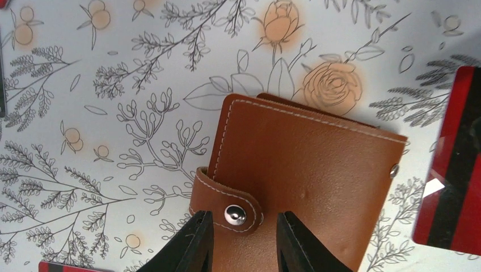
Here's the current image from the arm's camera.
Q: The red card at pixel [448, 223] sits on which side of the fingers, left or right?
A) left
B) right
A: B
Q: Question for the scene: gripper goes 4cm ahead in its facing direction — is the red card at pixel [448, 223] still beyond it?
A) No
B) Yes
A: A
